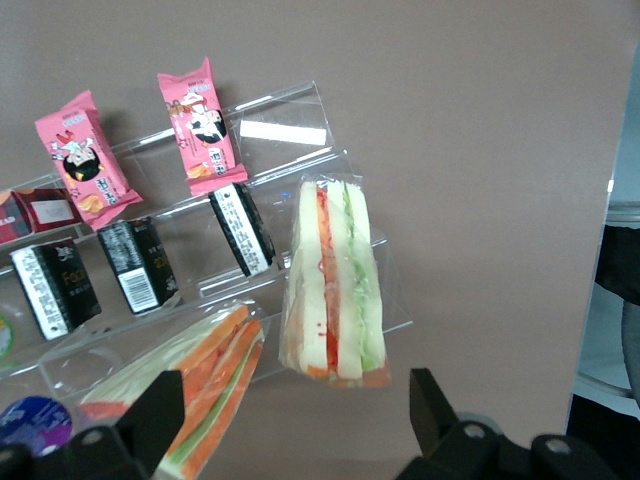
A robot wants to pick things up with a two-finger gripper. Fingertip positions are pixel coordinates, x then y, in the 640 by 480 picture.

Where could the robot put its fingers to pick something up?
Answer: [[219, 235], [259, 188]]

